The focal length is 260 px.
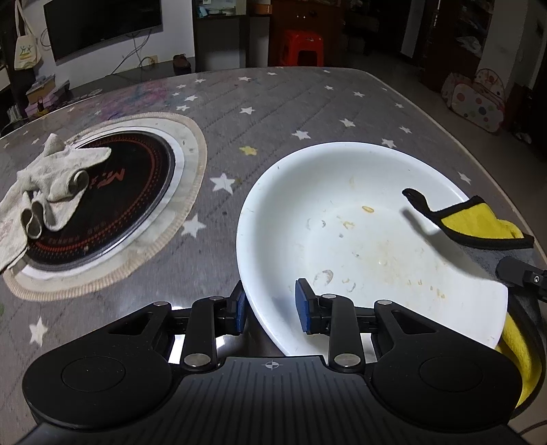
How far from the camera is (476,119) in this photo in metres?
2.067

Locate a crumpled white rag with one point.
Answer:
(51, 185)

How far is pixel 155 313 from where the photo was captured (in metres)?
0.084

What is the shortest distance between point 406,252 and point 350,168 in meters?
0.088

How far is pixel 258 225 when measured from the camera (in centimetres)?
16.6

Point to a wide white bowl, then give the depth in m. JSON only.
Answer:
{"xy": [359, 246], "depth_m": 0.197}

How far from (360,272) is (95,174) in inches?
12.33

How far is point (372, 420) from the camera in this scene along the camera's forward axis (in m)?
0.039

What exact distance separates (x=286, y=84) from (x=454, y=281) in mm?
425

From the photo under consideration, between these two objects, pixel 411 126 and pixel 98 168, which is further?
pixel 411 126

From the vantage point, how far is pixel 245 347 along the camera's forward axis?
152 millimetres

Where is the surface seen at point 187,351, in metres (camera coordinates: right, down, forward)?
(-0.025, 0.037, 0.065)

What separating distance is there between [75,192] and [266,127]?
0.256 meters

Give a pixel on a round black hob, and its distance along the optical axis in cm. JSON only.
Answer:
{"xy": [99, 205], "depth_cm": 22.7}

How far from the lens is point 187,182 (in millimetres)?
248

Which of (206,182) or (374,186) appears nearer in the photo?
(374,186)

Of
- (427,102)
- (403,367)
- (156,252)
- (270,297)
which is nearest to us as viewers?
(403,367)

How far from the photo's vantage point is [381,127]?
34.8cm

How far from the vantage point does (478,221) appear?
0.156 meters

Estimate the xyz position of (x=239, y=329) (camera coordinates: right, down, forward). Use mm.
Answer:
(-14, 44, 102)
